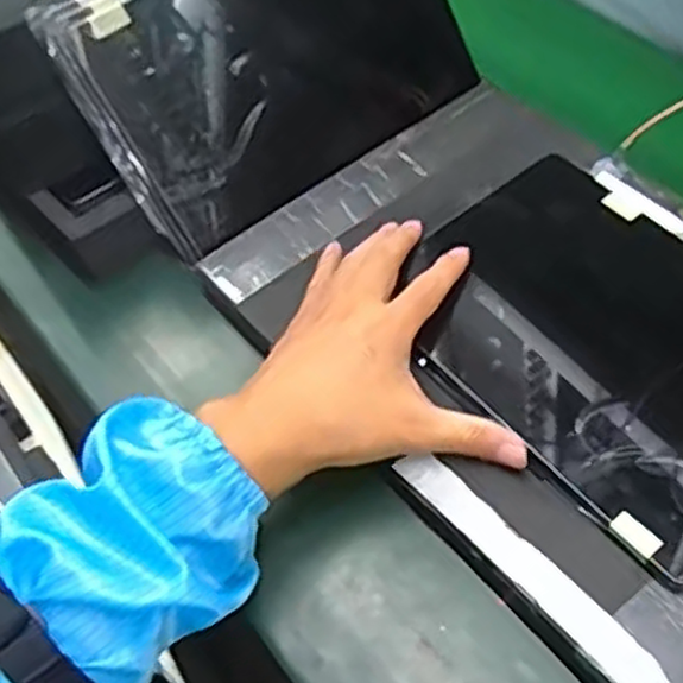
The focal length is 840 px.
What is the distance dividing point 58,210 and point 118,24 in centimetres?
12.6

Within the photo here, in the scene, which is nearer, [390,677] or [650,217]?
[390,677]

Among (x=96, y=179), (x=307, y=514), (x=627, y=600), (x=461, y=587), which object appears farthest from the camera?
(x=96, y=179)

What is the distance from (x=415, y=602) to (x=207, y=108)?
0.342m

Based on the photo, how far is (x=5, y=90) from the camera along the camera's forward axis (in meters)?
0.551

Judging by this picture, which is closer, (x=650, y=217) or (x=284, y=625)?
(x=284, y=625)

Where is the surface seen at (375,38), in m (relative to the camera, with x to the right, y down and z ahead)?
(0.026, -0.209, 0.607)

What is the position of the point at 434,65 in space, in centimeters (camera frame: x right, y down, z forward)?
(6.8, -19.6, 62.1)

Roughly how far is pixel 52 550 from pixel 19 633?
0.122 ft

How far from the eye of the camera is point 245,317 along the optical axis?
1.764 feet

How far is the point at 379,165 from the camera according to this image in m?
0.595

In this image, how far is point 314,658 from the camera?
16.11 inches

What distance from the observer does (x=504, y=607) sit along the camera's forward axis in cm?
40.8

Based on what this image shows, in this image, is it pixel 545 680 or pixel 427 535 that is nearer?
pixel 545 680

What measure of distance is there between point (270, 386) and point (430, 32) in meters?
0.323

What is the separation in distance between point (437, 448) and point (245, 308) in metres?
0.169

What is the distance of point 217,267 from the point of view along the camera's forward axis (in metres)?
0.564

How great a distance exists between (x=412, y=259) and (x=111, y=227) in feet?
0.671

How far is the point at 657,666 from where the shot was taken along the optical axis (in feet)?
1.176

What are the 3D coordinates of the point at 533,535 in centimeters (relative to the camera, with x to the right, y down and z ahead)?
(9.7, 9.7, 40.5)

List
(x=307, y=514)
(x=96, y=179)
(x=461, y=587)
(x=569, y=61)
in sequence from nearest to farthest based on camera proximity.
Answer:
(x=461, y=587) → (x=307, y=514) → (x=96, y=179) → (x=569, y=61)

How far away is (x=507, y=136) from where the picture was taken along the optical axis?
0.613m

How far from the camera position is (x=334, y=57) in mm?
601
